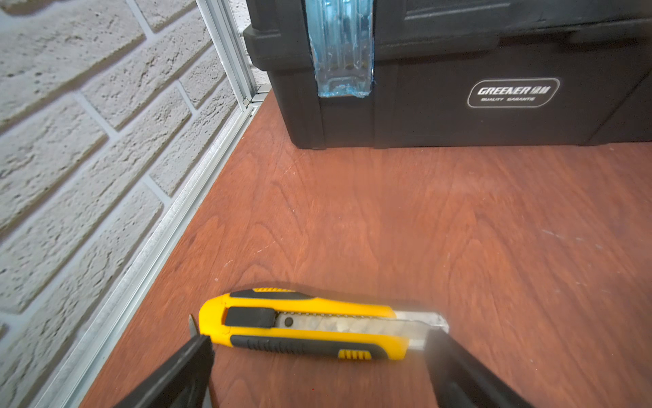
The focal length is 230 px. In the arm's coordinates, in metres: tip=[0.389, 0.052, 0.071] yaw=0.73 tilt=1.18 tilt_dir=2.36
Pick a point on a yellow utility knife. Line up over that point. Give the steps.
Yellow utility knife: pixel (311, 323)
Where the gripper would land: (335, 357)
Offset right in the picture ≈ -0.014 m
Offset up in the picture ≈ 0.016 m
Picture right, in the arm's axes = (cos(yaw), sin(yaw)) = (cos(0.73), sin(0.73)) = (0.745, 0.667)
Picture up, in the arm's axes = (-sin(yaw), cos(yaw)) = (-0.667, 0.745)
Move = offset right × picture right + offset up × picture up = -0.014 × (0.745, 0.667) + 0.016 × (-0.667, 0.745) = (-0.021, 0.003) m
Goal = tip + move = (0.389, 0.052) + (-0.021, 0.003) = (0.368, 0.055) m
Distance to move = √((-0.021)² + 0.003²) = 0.021 m
Lined up before the move (within 0.02 m)? 0.021 ≥ 0.02, so no
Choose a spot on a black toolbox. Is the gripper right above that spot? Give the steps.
Black toolbox: pixel (459, 88)
Where the gripper would land: (335, 357)
Offset right in the picture ≈ 0.113 m
Offset up in the picture ≈ 0.163 m
Picture right, in the arm's axes = (cos(yaw), sin(yaw)) = (cos(0.73), sin(0.73)) = (0.745, 0.667)
Picture up, in the arm's axes = (-sin(yaw), cos(yaw)) = (-0.667, 0.745)
Move = offset right × picture right + offset up × picture up = 0.113 × (0.745, 0.667) + 0.163 × (-0.667, 0.745) = (-0.025, 0.197) m
Goal = tip + move = (0.389, 0.052) + (-0.025, 0.197) = (0.364, 0.249) m
Distance to move = √((-0.025)² + 0.197²) = 0.199 m
Lined up (within 0.02 m)? 0.199 ≥ 0.02, so no
